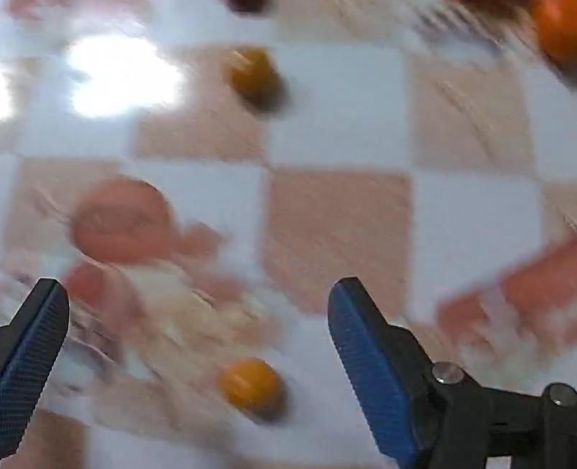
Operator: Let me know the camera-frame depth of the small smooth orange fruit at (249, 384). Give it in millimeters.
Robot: 160 millimetres
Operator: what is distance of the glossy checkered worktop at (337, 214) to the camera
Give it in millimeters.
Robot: 188 millimetres
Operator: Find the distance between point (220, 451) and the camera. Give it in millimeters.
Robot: 172 millimetres
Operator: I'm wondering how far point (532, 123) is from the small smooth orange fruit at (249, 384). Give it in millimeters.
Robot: 177 millimetres
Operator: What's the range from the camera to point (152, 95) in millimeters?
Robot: 201 millimetres
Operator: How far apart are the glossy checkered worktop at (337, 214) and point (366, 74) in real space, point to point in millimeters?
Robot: 69 millimetres
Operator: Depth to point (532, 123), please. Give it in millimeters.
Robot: 192 millimetres
